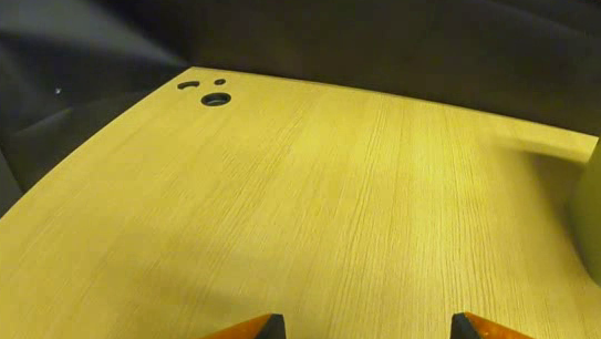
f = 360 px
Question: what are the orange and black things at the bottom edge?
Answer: the gripper's fingertips

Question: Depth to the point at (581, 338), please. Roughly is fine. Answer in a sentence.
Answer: Its depth is about 23 cm.

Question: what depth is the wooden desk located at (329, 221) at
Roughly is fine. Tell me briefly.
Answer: About 39 cm.

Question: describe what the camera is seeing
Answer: A mostly bare yellowish wood-grain tabletop with a few black marks or fittings in the far left corner, dark material behind it, part of a yellowish object at the right edge, and orange and black gripper tips at the bottom.

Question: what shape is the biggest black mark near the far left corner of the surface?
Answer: round, like a ring

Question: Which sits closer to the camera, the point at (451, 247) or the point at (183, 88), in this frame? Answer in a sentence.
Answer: The point at (451, 247) is closest.

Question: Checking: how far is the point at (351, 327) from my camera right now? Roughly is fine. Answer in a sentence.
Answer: It's 28 cm away.

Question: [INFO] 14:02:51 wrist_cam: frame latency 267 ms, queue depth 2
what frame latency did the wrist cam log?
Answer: 267 ms

